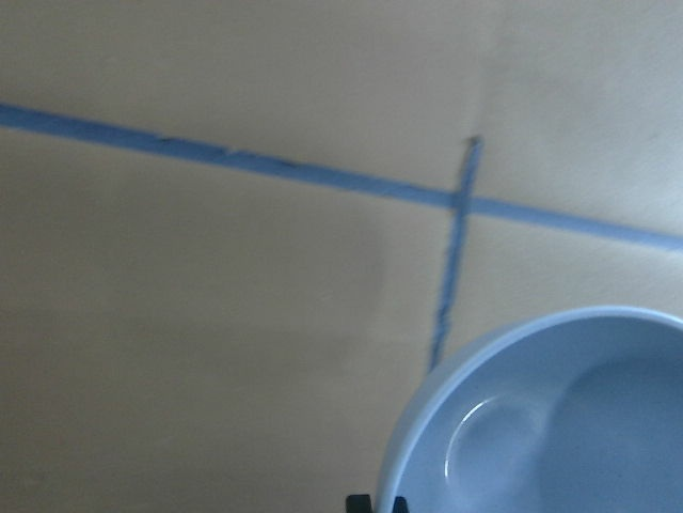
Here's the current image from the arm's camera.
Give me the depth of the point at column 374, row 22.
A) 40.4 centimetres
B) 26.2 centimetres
B)
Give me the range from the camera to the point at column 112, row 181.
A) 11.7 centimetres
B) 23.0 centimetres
B)
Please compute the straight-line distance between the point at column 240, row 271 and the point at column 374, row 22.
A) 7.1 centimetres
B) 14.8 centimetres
B)
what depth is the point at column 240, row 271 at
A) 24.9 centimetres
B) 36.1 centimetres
A)
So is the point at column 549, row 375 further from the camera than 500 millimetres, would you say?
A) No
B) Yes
A)
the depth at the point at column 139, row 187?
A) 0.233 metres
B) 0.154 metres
A)
